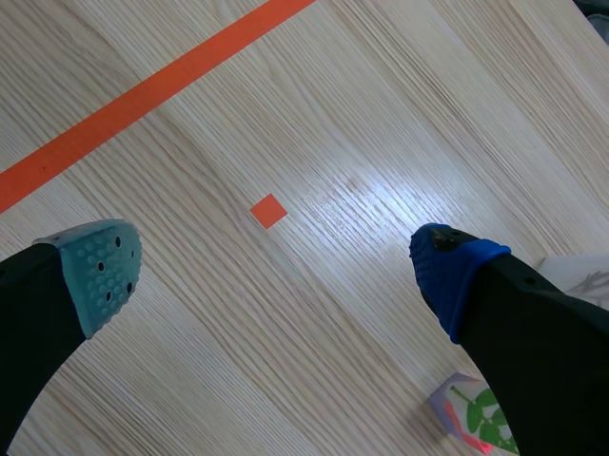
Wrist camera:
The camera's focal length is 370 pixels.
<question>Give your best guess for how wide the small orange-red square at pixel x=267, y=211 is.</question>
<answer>Probably around 2.0 cm.</answer>
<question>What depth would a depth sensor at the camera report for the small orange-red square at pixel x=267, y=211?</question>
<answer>The small orange-red square at pixel x=267, y=211 sits about 26.8 cm away.</answer>
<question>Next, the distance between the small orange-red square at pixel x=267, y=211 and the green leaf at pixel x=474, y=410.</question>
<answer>Somewhere around 19.2 cm.</answer>
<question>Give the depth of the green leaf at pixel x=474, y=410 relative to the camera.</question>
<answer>Maybe 24.0 cm.</answer>
